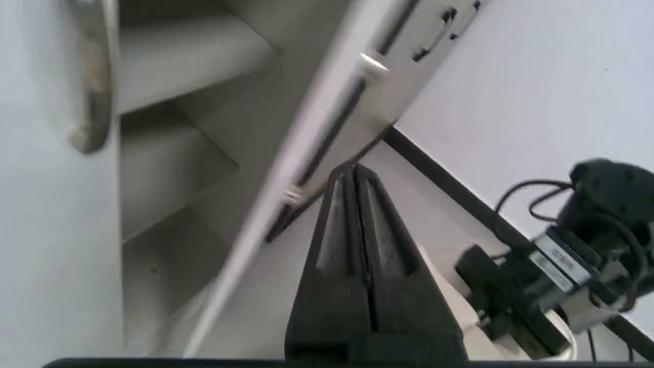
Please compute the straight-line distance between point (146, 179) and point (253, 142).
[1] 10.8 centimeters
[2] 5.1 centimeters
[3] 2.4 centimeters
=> 1
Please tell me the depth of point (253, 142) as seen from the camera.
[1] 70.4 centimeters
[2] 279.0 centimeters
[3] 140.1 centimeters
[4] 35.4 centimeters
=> 4
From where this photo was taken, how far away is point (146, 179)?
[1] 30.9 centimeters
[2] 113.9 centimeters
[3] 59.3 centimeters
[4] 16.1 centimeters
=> 1
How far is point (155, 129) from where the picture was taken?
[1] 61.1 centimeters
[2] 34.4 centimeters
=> 2
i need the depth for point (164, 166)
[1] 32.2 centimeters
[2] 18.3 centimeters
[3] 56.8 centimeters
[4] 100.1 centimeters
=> 1
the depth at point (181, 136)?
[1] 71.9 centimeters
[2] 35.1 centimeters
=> 2
